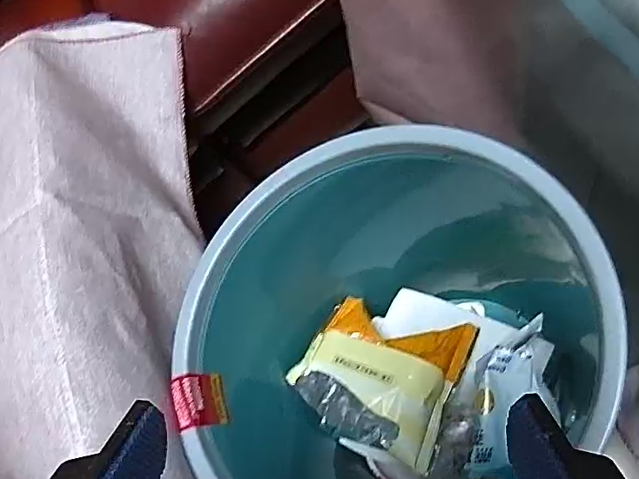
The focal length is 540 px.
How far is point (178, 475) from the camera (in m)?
0.25
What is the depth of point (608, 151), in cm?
20.5
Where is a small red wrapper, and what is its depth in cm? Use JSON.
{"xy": [195, 400], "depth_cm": 28.1}
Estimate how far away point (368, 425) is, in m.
0.33
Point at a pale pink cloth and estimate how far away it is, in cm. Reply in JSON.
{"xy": [41, 228], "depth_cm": 29.5}
